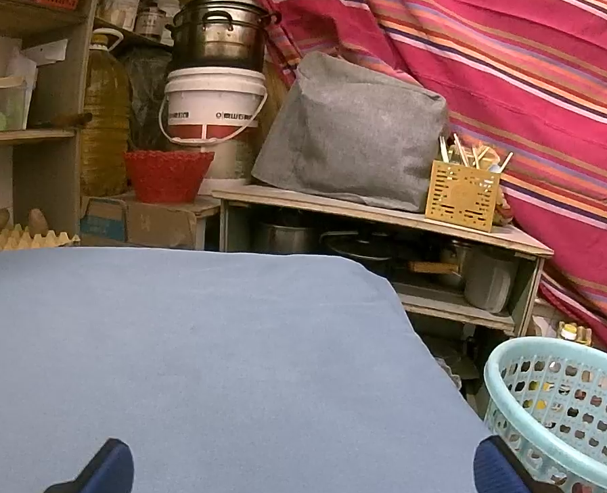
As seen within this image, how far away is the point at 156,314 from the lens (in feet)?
1.36

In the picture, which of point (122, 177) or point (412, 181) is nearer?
point (412, 181)

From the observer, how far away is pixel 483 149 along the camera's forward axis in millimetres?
1061

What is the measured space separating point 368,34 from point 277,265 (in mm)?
933

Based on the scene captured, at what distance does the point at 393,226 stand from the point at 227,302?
680 millimetres

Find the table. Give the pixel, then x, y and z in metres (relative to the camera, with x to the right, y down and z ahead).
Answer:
[178, 361], at (-0.106, 0.095, 0.330)

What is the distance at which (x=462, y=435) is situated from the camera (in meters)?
0.26

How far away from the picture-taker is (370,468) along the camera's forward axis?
22.4cm

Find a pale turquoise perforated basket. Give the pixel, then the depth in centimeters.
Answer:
[598,435], 36.6 centimeters

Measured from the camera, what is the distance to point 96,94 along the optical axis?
3.256 ft

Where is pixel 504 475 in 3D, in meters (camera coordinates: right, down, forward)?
(0.050, 0.054, 0.081)

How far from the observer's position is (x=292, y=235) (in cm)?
105.9

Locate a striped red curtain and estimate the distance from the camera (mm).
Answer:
[536,42], 1038 mm

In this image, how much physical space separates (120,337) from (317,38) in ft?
3.90

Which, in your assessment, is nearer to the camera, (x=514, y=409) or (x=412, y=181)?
(x=514, y=409)

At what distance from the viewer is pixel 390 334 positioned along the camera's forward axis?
0.42m

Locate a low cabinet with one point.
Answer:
(381, 226)

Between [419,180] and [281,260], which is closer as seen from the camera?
[281,260]

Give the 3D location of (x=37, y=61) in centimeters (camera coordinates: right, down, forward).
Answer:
(-68.1, -51.9, 85.4)

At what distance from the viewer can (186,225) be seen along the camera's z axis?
87.3cm

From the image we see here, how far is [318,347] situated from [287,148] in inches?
32.99
